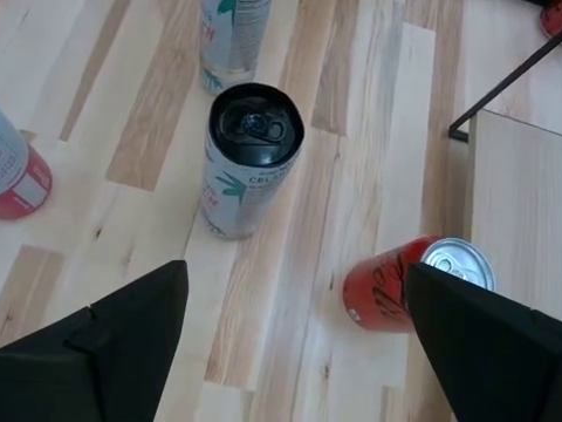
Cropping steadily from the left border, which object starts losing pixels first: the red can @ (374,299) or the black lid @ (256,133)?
The black lid.
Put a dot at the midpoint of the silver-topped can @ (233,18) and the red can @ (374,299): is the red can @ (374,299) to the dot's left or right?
Right.
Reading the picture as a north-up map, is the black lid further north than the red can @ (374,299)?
Yes.
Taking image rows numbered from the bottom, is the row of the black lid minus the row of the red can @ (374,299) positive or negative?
Positive.
